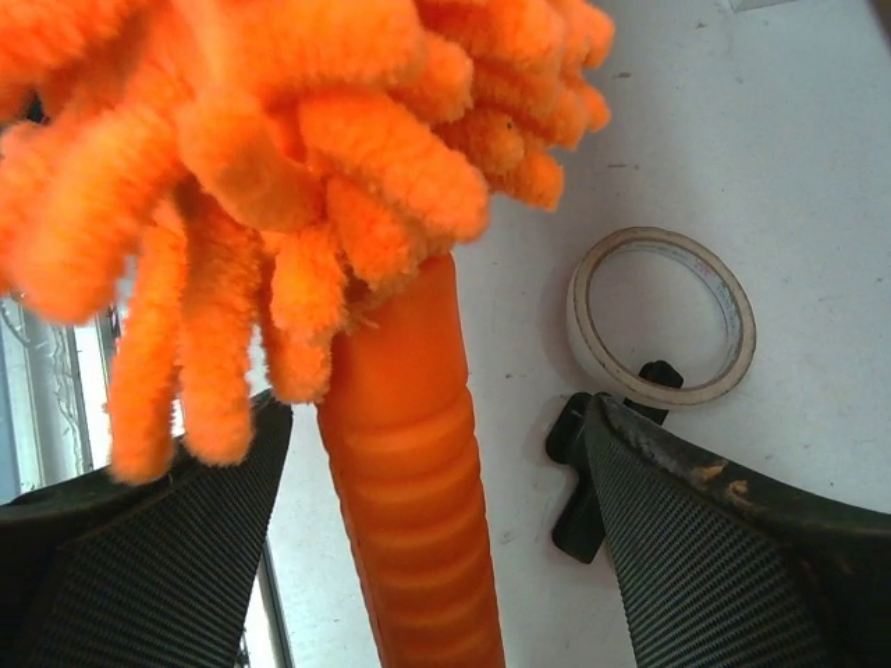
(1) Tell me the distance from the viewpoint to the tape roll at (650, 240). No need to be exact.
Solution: 28 cm
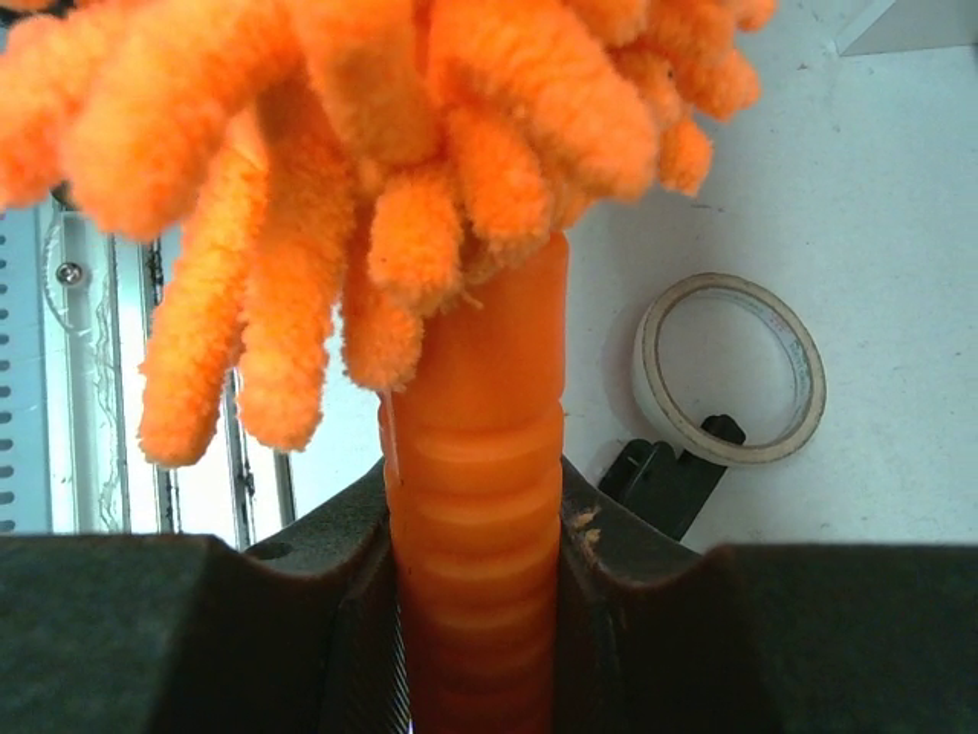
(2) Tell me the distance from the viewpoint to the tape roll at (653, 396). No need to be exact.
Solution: 27 cm
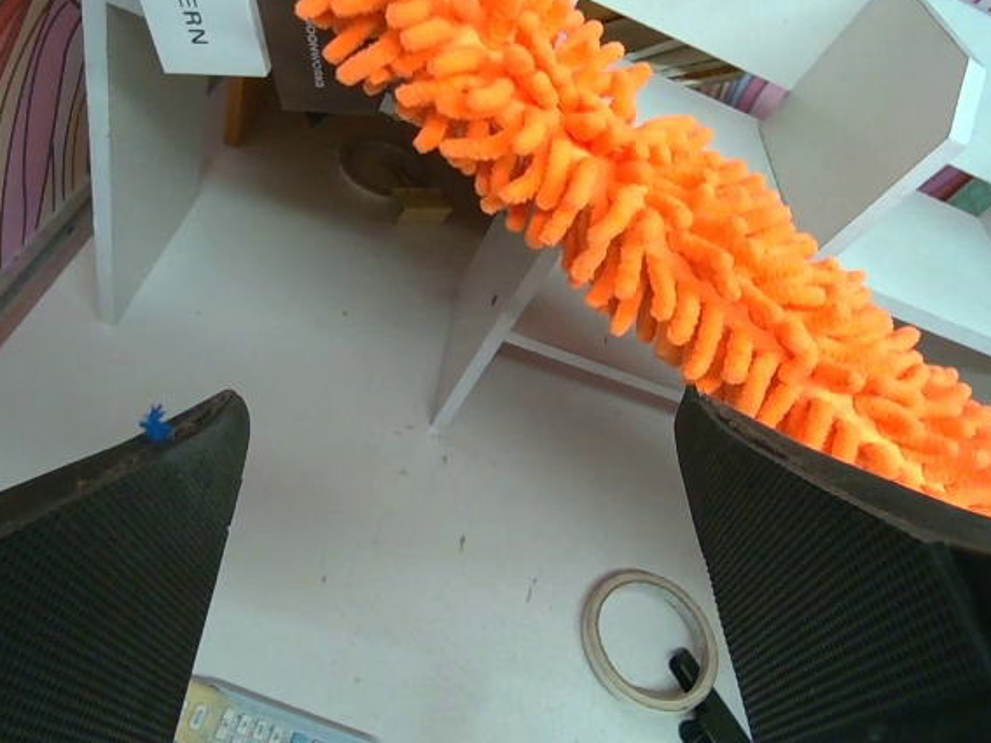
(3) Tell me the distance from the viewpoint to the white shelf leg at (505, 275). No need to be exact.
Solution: 44 cm
